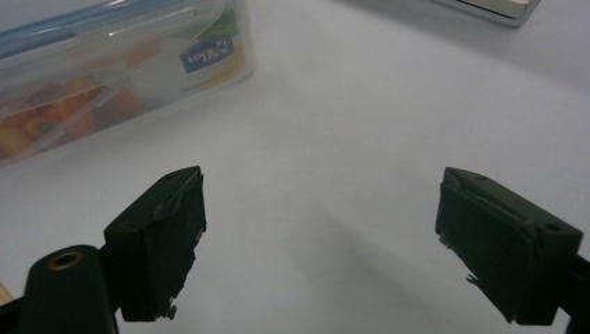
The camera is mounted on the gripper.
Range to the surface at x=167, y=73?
About 7.8 in.
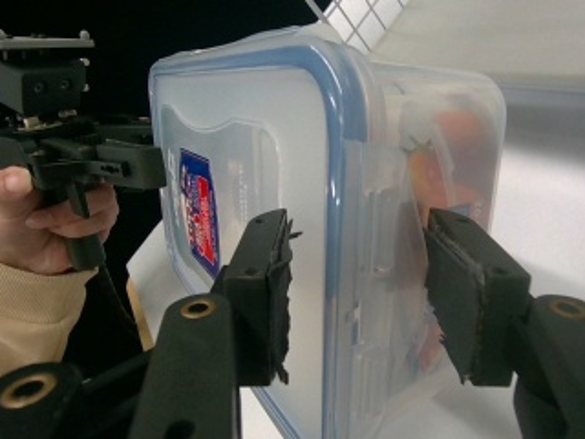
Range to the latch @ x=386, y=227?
About 3.5 in.
